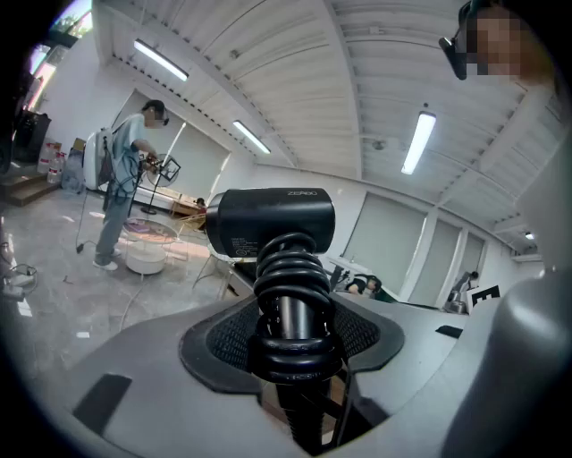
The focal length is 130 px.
Input: Please verify whether the lens is less than 90 cm from the spot at 296,114.
(a) Yes
(b) No
Output: (b)
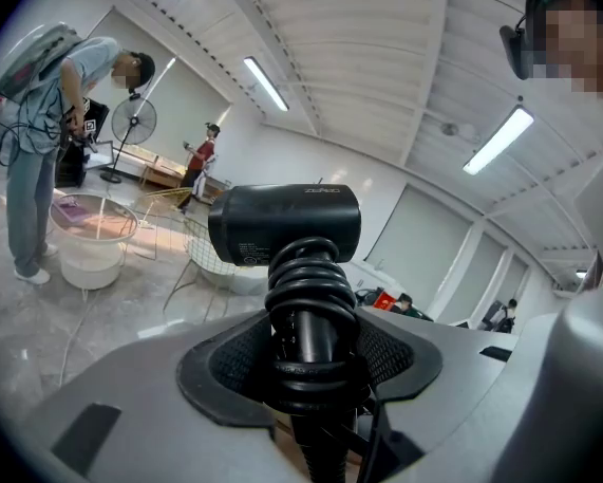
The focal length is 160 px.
Input: Please verify whether the lens is less than 100 cm from the spot at 385,277.
(a) No
(b) Yes
Output: (a)
